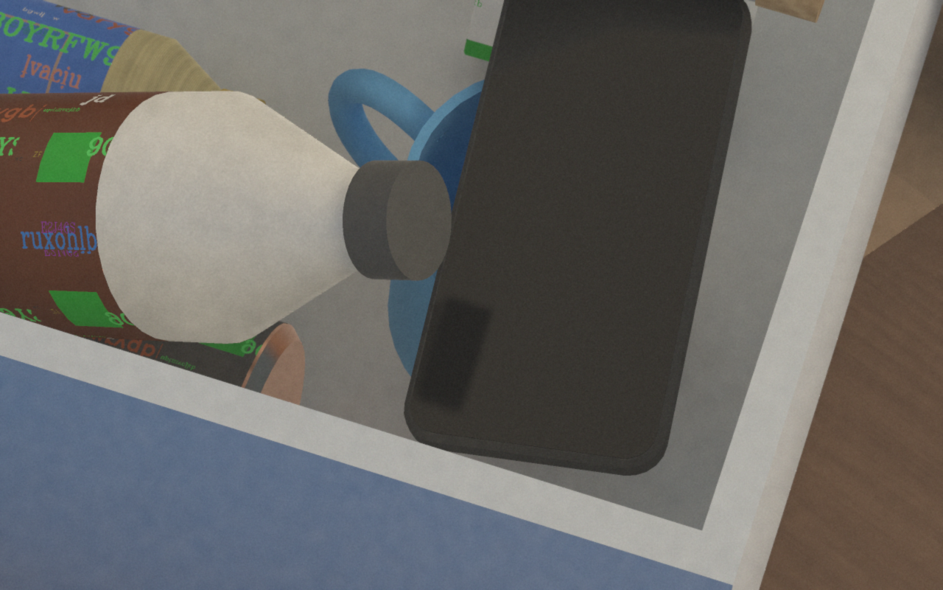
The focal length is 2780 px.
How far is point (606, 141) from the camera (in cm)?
74.2
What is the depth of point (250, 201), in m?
0.694
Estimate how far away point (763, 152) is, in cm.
91.7
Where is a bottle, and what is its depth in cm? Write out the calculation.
Location: (194, 215)
Edges: (225, 91), (225, 343)
Apparent size = 343 - 91 = 252 px
Actual size ≈ 6.5 cm
Distance = focal length × actual size / apparent size = 2780 × 6.5 / 252 = 71.7 cm
